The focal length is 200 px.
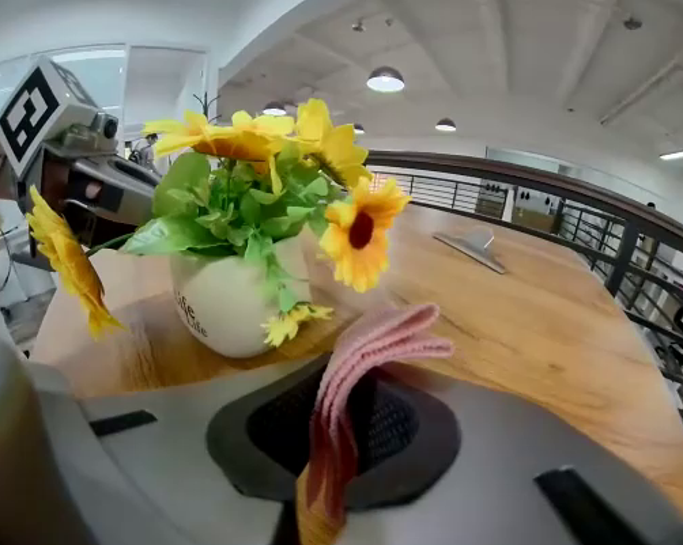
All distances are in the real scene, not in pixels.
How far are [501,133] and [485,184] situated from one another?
4.744 ft

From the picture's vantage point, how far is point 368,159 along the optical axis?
940mm

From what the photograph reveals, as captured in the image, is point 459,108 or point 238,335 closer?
point 238,335

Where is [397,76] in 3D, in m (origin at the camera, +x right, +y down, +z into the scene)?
(0.700, -2.402, 1.865)

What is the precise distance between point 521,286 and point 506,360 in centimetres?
18.0

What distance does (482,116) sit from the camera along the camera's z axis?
3641 millimetres

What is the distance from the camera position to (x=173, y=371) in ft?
0.430

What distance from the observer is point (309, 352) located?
0.154m

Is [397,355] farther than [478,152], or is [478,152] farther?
[478,152]

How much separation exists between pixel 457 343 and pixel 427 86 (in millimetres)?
5827

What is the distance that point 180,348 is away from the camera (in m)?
0.143

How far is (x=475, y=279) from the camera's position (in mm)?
266

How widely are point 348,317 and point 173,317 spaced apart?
0.579ft

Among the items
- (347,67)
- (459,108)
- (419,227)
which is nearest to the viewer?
(419,227)

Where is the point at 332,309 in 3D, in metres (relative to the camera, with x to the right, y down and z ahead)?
(-0.009, 0.036, 0.200)

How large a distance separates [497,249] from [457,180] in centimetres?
591.8

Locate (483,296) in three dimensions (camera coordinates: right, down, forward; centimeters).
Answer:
(17.5, 3.2, 22.5)

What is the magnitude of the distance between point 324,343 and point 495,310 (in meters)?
0.192

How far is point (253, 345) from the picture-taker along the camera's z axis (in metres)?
0.136

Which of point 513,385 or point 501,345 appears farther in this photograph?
point 501,345

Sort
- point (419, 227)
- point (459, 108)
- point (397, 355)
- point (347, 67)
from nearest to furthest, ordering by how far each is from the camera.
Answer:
point (397, 355) < point (419, 227) < point (347, 67) < point (459, 108)

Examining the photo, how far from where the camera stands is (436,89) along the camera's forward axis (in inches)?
139.73

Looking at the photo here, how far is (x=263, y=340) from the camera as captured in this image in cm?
13.7
